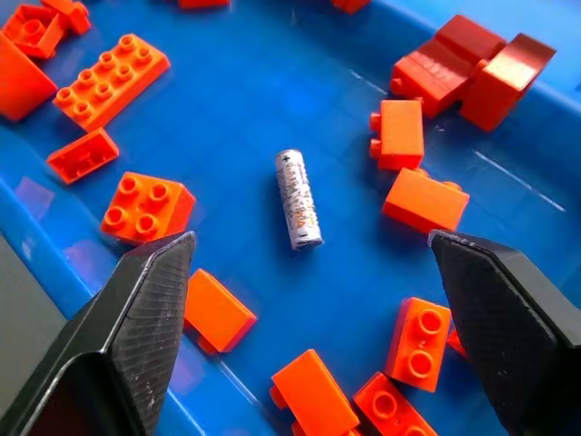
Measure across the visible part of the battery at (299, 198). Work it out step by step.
True size ~ 1.3 cm
Opposite edges: (283, 202), (312, 195)
Size in the image = sqrt((312 - 283)**2 + (202 - 195)**2) = 30 px
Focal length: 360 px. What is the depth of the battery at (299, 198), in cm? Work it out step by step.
Depth = focal length * true size / size in the image = 360 * 1.3 / 30 = 15.6 cm
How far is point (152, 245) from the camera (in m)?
0.085
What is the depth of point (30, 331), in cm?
16.1
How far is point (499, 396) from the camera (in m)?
0.071
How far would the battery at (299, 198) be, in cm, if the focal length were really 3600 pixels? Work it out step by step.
Depth = focal length * true size / size in the image = 3600 * 1.3 / 30 = 156.0 cm
